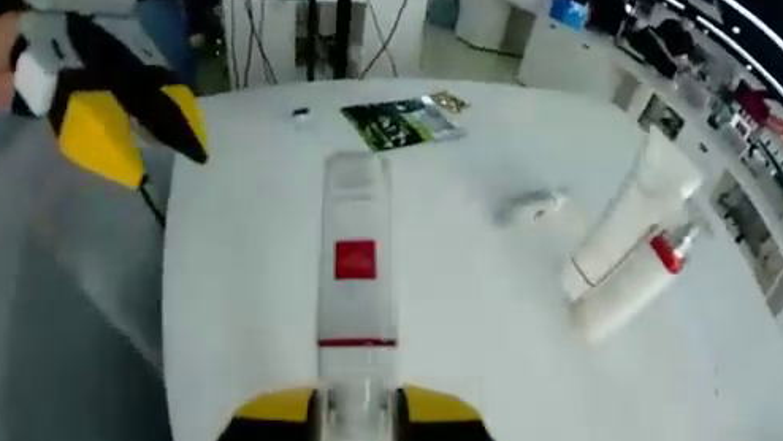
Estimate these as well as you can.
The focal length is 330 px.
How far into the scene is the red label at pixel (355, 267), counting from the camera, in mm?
117 mm
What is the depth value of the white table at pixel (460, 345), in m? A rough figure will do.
0.26 m
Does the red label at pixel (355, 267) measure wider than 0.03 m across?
no
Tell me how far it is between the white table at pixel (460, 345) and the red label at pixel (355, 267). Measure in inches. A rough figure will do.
7 in
